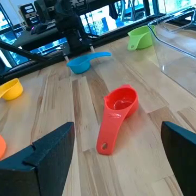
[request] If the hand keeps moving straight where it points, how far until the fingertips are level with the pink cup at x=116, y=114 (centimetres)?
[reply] Roughly 16.9 cm.
